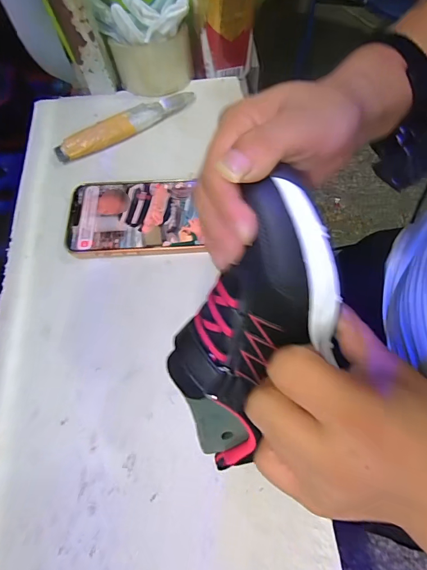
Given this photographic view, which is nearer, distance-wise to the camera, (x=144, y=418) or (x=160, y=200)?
(x=144, y=418)

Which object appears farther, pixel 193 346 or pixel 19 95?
pixel 19 95

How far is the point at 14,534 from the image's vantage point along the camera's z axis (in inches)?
11.66

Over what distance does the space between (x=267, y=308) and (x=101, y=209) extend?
0.749ft

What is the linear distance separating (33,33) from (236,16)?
247 millimetres

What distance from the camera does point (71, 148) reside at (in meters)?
0.389

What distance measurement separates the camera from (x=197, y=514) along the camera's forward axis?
11.49 inches

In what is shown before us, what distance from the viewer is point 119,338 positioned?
33.2 cm

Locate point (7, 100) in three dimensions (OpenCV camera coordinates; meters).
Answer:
(-0.280, -0.256, 0.479)

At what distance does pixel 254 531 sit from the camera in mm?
285

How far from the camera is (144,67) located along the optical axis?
0.419m

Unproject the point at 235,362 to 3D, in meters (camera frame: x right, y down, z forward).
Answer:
(0.014, 0.041, 0.222)

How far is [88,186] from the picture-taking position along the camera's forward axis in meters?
0.368

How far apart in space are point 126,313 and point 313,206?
21.3 centimetres

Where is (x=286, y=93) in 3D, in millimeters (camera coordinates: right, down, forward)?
(41, -109, 188)

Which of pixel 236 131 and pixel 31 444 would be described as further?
pixel 31 444

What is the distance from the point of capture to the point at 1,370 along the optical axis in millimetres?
332

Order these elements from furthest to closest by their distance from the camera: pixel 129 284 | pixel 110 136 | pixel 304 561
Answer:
pixel 110 136, pixel 129 284, pixel 304 561

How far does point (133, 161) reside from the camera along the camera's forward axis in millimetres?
396

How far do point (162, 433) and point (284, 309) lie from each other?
0.551ft

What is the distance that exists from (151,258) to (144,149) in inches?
5.52

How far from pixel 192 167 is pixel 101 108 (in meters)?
0.145

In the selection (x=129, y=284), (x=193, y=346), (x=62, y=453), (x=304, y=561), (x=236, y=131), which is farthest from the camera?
(x=129, y=284)
